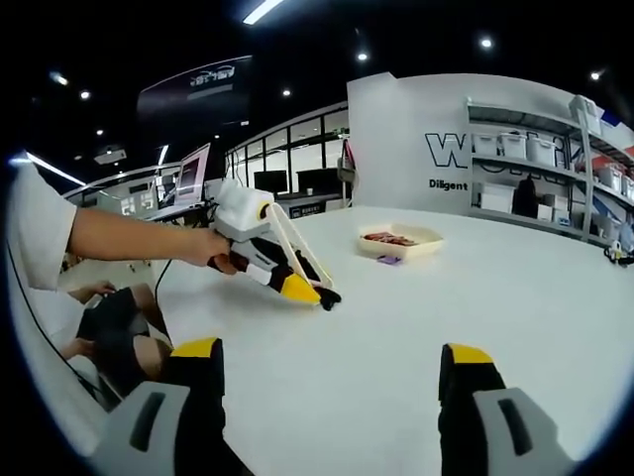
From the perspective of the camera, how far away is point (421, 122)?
7.003 feet

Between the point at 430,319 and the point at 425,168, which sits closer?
the point at 430,319

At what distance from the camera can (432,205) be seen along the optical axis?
243.0cm

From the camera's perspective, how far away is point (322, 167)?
3793mm

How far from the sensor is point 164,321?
21.2 cm

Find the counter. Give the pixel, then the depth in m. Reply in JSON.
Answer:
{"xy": [475, 306], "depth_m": 0.223}

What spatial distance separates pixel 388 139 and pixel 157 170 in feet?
18.26

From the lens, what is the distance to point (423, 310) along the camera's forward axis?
9.30 inches

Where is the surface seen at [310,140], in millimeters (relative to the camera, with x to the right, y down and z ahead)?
(-358, -2199, 3772)

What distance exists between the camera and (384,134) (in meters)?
2.44

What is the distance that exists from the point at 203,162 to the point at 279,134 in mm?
4171

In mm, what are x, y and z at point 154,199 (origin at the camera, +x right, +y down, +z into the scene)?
(-4569, -1319, 3943)

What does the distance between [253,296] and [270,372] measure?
0.502ft

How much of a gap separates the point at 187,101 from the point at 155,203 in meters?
5.26

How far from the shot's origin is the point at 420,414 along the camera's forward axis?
107 mm

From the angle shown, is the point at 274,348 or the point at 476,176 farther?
the point at 476,176

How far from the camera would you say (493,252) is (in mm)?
406

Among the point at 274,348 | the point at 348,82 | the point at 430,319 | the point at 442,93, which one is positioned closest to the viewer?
the point at 274,348
